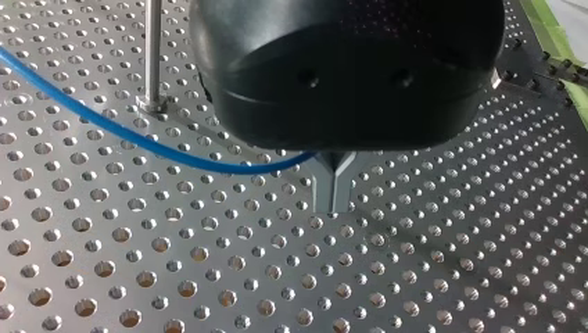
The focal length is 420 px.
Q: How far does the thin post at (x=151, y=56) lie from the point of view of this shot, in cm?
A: 24 cm
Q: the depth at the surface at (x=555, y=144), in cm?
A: 36 cm
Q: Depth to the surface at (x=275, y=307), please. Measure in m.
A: 0.21 m
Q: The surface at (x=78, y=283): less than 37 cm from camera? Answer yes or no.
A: yes
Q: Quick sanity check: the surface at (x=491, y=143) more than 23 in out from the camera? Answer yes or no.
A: no
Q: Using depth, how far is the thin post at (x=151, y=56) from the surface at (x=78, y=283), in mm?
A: 130 mm
